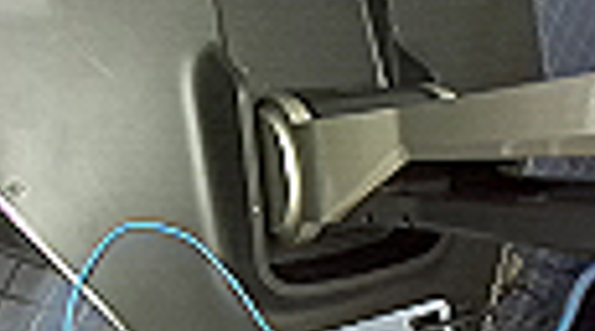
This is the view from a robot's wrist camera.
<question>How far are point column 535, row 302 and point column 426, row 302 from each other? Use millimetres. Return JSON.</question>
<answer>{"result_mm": 745}</answer>
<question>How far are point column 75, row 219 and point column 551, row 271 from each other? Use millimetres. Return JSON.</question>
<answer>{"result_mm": 1100}</answer>
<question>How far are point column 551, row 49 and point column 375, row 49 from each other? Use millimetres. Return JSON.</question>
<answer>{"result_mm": 671}</answer>
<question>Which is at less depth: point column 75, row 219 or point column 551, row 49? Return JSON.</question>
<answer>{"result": "point column 75, row 219"}</answer>
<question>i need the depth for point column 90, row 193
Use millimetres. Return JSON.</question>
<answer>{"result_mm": 357}</answer>
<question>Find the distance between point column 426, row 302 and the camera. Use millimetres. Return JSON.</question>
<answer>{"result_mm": 484}</answer>
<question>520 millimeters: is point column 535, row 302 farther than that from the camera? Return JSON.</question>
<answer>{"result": true}</answer>
